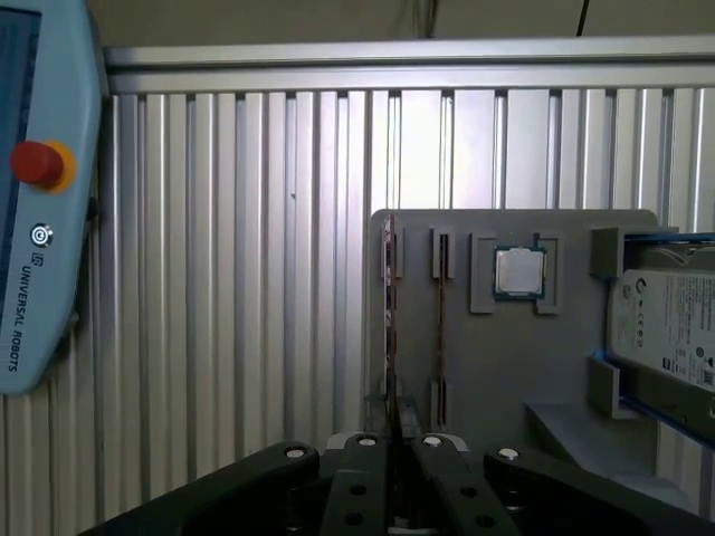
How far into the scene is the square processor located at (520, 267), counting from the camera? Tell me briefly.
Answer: Measured from the camera, the square processor located at (520, 267) is 310 millimeters away.
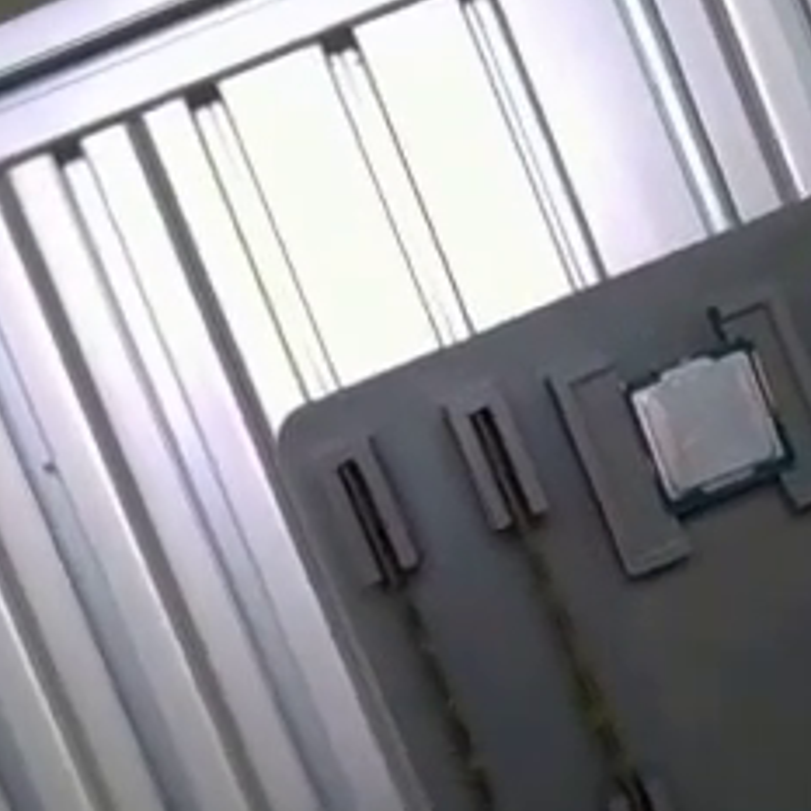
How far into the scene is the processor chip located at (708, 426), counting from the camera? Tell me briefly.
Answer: Measured from the camera, the processor chip located at (708, 426) is 357 millimeters away.
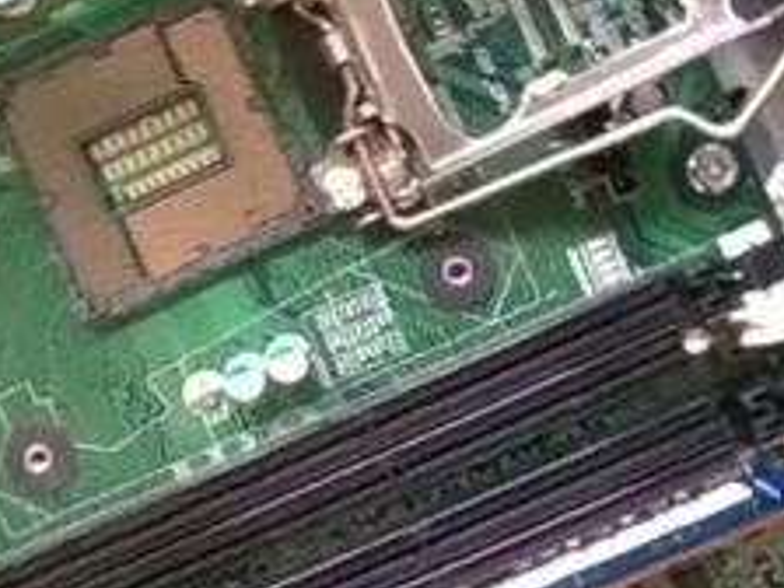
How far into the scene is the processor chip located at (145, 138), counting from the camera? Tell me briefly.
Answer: Measured from the camera, the processor chip located at (145, 138) is 226 millimeters away.
